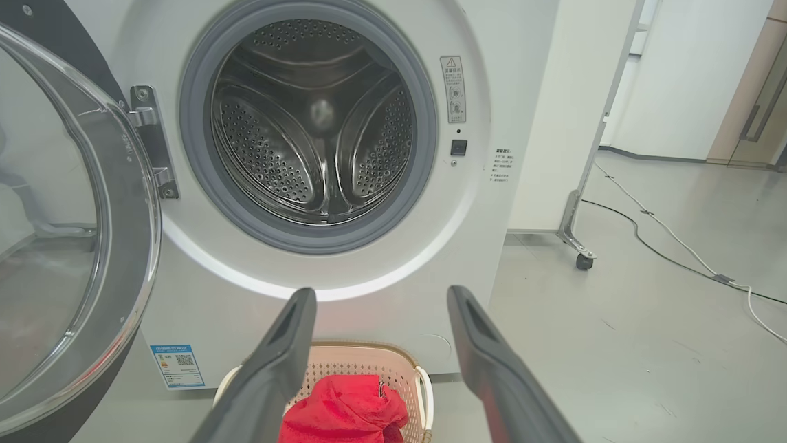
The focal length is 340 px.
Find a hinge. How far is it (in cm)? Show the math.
Position in the image: (144, 115)
Opposite edges: (136, 86), (164, 198)
Apparent size = √((164 − 136)² + (198 − 86)²) = 115 px
True size ≈ 13.5 cm
Distance from the camera = focal length × true size ÷ apparent size = 340 × 13.5 ÷ 115 = 39.9 cm
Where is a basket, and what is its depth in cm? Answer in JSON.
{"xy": [346, 358], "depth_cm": 56.5}
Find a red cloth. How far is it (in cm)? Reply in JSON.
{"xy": [343, 424], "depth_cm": 48.4}
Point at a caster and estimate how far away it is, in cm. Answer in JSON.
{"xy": [584, 262], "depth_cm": 112.6}
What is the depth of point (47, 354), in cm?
26.8
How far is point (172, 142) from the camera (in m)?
0.408
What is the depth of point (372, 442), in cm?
47.0
